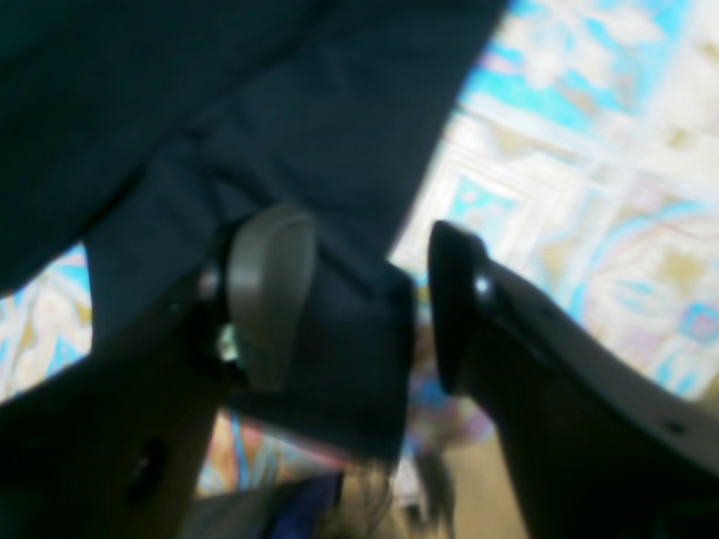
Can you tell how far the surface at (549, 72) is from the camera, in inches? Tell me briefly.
The camera sees the surface at (549, 72) at a depth of 6.9 in.
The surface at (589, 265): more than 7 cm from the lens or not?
Yes.
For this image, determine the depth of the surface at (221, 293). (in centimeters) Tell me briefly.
The surface at (221, 293) sits 8.1 cm from the camera.
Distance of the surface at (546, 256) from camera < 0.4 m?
Yes.
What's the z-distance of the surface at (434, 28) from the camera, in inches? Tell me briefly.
From the viewpoint of this photo, the surface at (434, 28) is 7.3 in away.
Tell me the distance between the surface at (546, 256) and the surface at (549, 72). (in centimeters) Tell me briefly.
The Euclidean distance from the surface at (546, 256) to the surface at (549, 72) measures 7.8 cm.
